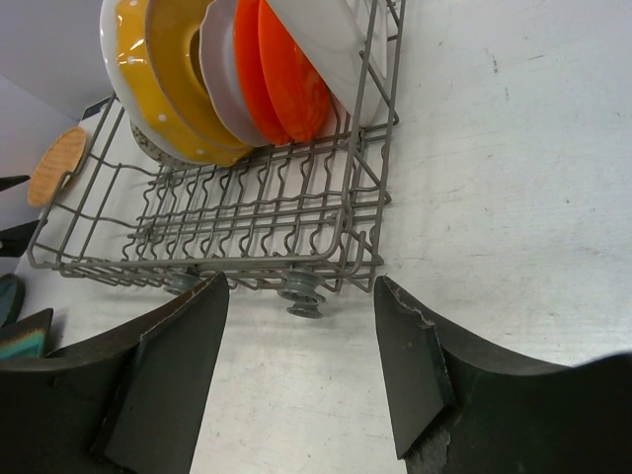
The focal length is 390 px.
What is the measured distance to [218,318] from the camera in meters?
0.14

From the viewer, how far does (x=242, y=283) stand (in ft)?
1.19

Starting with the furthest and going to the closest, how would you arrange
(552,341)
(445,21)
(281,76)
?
(445,21)
(281,76)
(552,341)

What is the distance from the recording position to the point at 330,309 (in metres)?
0.33

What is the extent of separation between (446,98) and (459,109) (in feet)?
0.07

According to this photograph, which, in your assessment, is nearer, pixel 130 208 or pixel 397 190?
pixel 397 190

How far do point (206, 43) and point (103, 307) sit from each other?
36.4 centimetres

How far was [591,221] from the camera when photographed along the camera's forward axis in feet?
0.83

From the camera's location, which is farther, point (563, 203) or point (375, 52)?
point (375, 52)

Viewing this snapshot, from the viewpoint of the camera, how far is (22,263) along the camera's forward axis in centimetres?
70.4

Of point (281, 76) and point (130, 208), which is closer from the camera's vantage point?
point (281, 76)

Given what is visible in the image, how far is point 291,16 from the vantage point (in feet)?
0.79

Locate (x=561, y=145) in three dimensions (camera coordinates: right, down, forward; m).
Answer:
(0.182, -0.072, 0.284)

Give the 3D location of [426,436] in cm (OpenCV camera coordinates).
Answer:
(2.4, 4.2, 8.3)

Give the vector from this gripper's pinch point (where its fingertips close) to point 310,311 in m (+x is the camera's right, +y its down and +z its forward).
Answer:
(0.002, 0.037, 0.151)

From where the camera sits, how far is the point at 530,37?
0.33 metres

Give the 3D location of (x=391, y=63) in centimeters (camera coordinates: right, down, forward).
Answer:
(7.8, -18.6, 39.9)

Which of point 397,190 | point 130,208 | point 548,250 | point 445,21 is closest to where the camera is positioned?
point 548,250

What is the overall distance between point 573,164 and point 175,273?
31.3 cm

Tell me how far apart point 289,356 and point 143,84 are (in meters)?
0.27

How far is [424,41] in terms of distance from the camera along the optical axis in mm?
397

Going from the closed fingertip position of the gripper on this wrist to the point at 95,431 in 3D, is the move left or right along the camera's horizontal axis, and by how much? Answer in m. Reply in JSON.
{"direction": "left", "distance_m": 0.030}

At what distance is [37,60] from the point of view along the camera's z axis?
72.1cm

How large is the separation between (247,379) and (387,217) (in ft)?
0.63

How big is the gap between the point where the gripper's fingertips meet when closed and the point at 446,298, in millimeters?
171

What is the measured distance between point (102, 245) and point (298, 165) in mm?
347

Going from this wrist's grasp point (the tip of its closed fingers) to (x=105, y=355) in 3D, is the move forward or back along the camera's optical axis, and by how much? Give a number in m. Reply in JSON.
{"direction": "back", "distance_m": 0.078}
